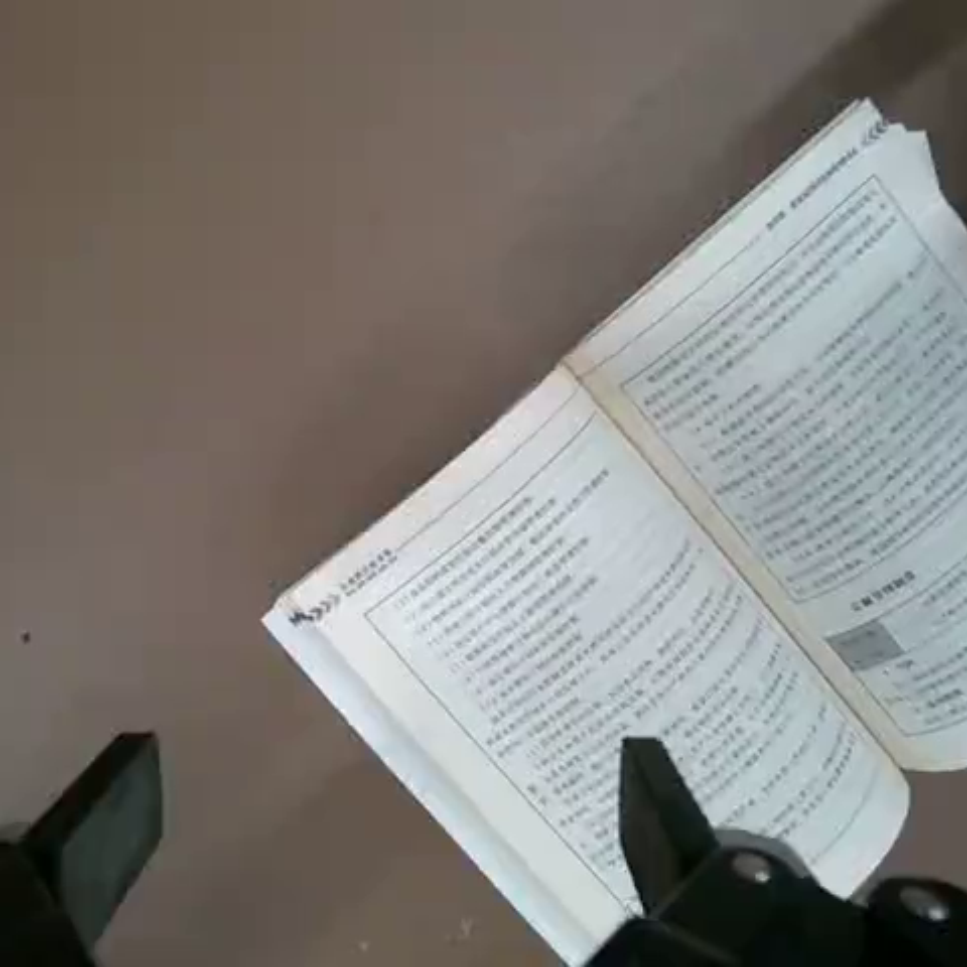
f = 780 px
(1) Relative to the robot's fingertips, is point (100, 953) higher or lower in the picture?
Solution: lower
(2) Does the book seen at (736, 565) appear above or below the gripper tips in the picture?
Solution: above
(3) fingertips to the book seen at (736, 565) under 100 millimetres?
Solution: no
